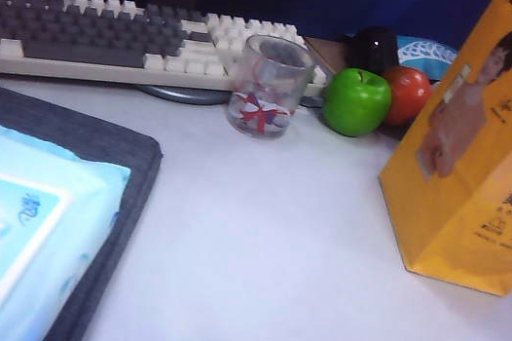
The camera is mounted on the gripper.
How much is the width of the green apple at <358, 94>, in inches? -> About 3.0 inches across.
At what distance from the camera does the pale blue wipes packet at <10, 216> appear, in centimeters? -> Maybe 23.2 centimeters.
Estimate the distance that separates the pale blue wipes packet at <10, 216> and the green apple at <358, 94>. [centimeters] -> Approximately 42.0 centimeters.
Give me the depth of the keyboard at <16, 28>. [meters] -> The keyboard at <16, 28> sits about 0.451 meters away.
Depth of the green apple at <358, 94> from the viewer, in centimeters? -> Around 52.3 centimeters.
